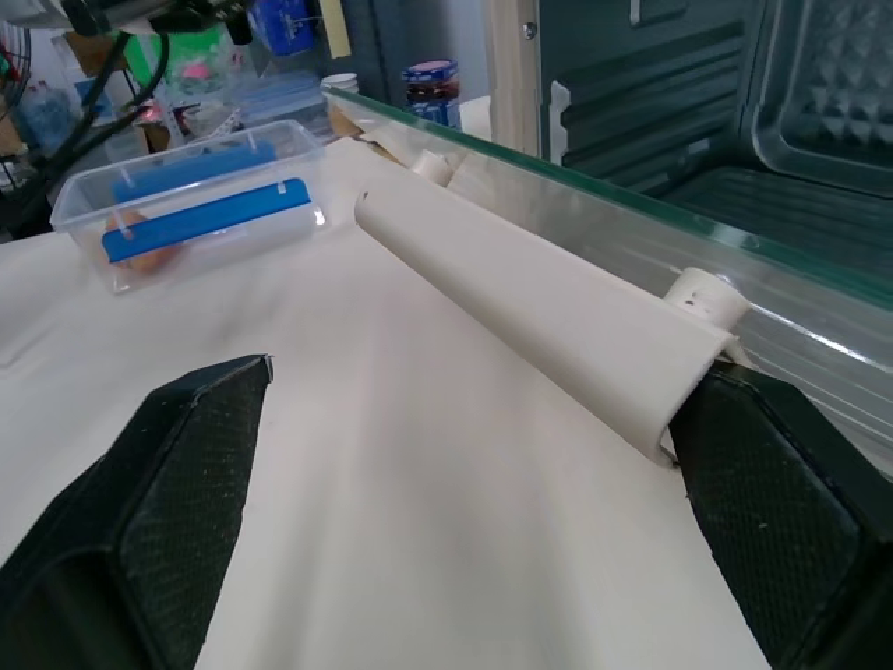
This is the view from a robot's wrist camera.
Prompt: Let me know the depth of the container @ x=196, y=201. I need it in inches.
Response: 16 in

